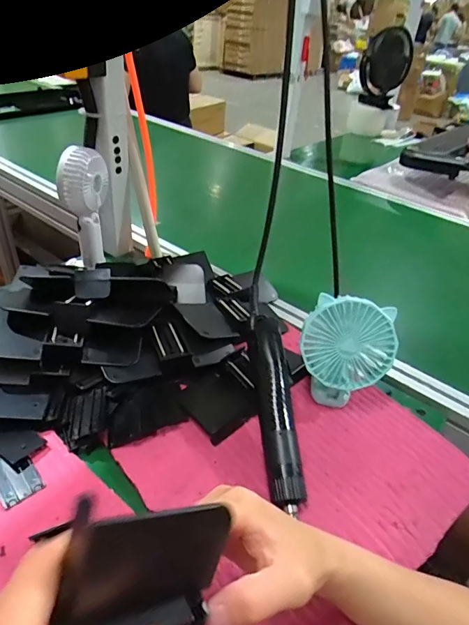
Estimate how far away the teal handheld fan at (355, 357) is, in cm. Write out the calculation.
Edge pixels: (341, 295), (341, 407)
Real size ≈ 12.4 cm
Size in pixels = 407 − 295 = 112 px
Focal length ≈ 430 px
Depth = focal length × real size / size in pixels = 430 × 12.4 / 112 = 47.6 cm
